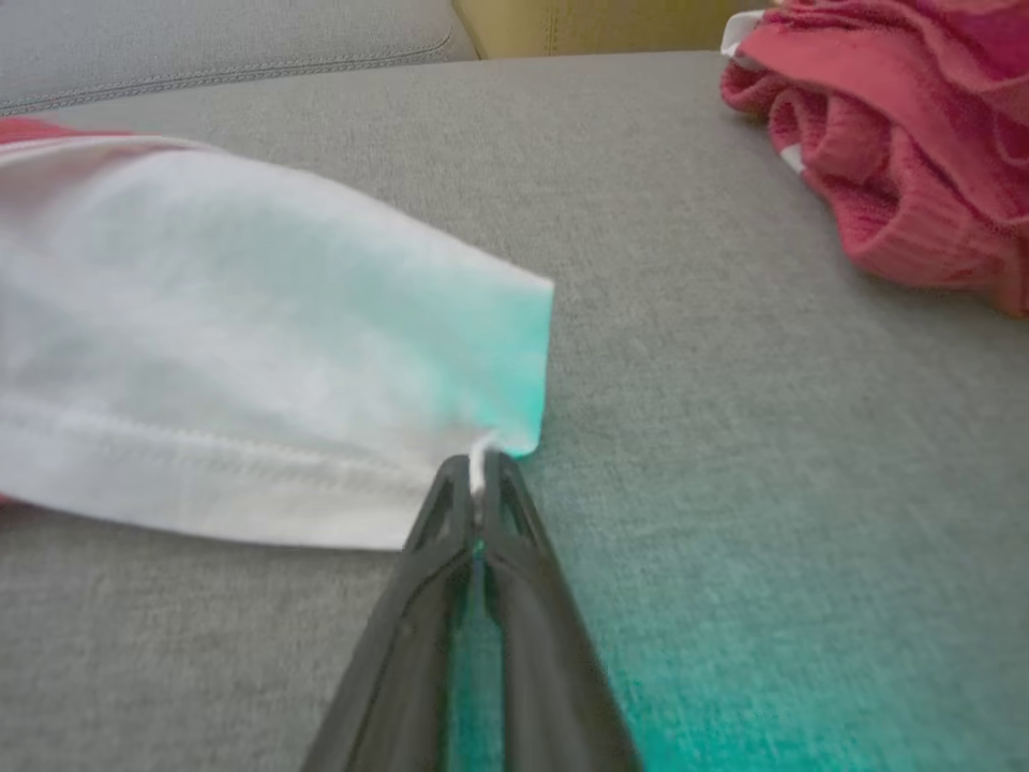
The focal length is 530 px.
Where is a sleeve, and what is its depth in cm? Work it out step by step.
Pixel: (160, 332)
Edge pixels: (143, 525), (203, 144)
Apparent size = √((203 - 143)² + (525 - 144)²) = 386 px
Physical size ≈ 7.6 cm
Distance from the camera = focal length × physical size / apparent size = 530 × 7.6 / 386 = 10.4 cm
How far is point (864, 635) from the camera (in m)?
0.084
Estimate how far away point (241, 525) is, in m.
0.093
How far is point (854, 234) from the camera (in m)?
0.132
